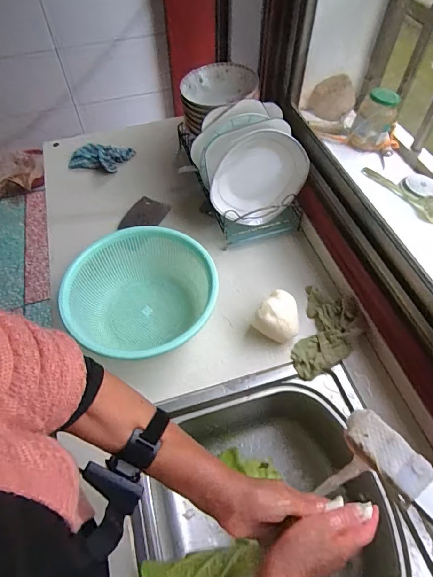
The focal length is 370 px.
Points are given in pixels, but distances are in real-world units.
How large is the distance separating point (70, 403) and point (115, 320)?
14.16 inches

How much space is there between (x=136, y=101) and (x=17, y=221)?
929mm

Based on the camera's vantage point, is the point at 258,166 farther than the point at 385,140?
No

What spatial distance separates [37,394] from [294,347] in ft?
1.60

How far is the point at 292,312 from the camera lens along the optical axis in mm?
692

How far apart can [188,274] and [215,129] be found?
299 millimetres

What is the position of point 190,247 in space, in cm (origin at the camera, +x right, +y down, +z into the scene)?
(-5.2, -8.3, 74.4)

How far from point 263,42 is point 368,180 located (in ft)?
1.34

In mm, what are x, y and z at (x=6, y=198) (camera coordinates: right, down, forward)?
(-1120, -485, 1956)

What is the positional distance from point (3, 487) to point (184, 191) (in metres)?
0.83

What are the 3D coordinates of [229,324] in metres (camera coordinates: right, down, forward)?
(0.025, 0.071, 0.751)

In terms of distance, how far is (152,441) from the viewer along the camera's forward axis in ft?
1.39

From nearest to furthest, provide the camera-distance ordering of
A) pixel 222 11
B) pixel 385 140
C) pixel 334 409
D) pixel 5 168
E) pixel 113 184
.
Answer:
pixel 334 409 → pixel 385 140 → pixel 113 184 → pixel 222 11 → pixel 5 168

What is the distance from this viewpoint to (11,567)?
0.772 ft

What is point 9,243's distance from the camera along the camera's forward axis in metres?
1.86

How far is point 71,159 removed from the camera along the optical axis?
100.6cm

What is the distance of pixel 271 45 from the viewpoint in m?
0.84

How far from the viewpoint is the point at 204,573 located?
19.05 inches

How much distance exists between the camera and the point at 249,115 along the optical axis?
0.74 meters

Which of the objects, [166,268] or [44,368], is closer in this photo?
[44,368]

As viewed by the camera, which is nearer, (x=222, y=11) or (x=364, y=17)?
(x=364, y=17)

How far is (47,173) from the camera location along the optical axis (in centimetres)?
101.7

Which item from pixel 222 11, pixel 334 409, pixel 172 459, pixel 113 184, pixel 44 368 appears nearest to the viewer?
pixel 44 368
